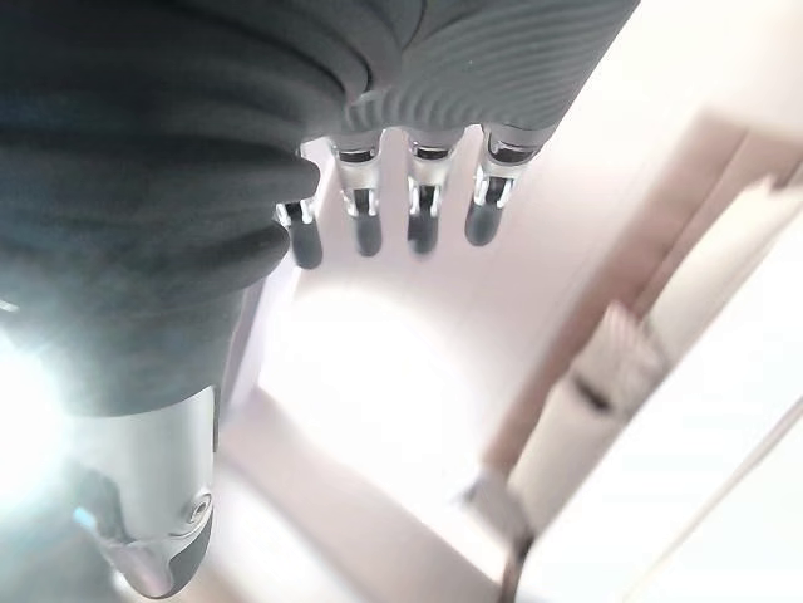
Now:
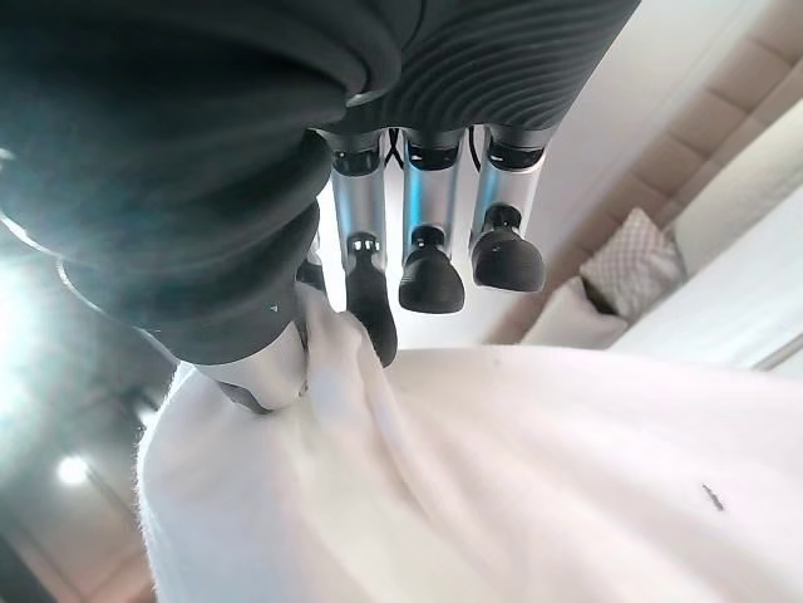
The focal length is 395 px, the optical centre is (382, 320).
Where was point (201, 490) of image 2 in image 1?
out of view
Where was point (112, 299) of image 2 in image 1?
moved
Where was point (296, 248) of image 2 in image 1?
on the gripper
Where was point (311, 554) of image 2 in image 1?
out of view
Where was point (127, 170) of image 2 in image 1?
on the gripper
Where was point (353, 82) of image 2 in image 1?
on the gripper
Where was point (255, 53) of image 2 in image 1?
on the gripper
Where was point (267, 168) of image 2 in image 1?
on the gripper
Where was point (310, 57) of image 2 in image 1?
on the gripper
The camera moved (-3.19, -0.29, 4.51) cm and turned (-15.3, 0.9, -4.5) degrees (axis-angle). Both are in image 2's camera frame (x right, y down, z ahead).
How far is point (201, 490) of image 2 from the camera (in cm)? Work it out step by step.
In image 1: out of view, so can't triangulate
Depth ≈ 10.5 cm
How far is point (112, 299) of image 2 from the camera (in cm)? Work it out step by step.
In image 1: it moved, so can't triangulate
Depth ≈ 6.4 cm
